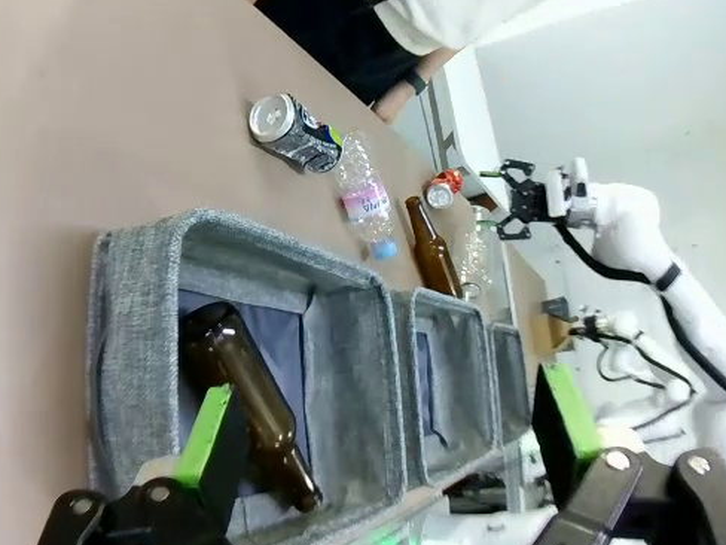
check: width of the patterned can seen at x=283, y=124 < 0.02 m? Format: JSON
Answer:
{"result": false}
distance camera the patterned can seen at x=283, y=124
I need it in meters. No need to be exact. Format: JSON
Answer:
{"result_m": 0.50}
